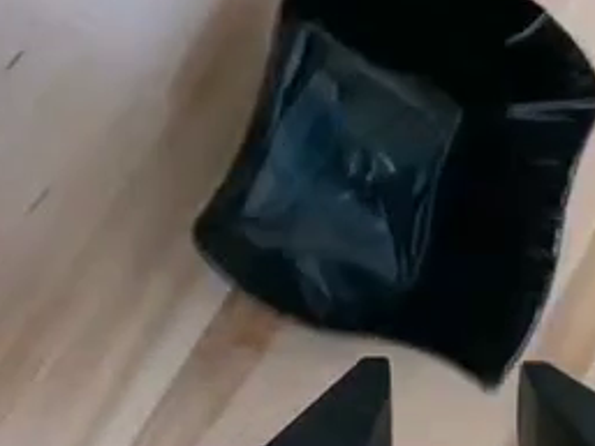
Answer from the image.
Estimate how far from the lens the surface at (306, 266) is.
16.2 cm.

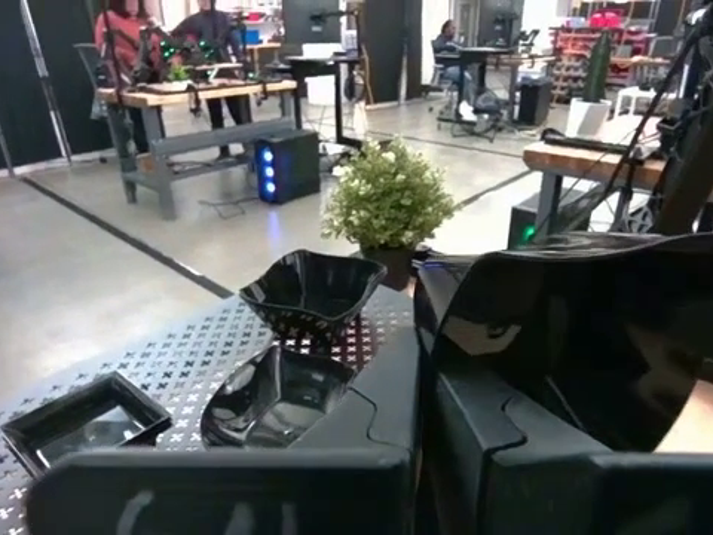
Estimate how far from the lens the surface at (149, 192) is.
405.0 cm.

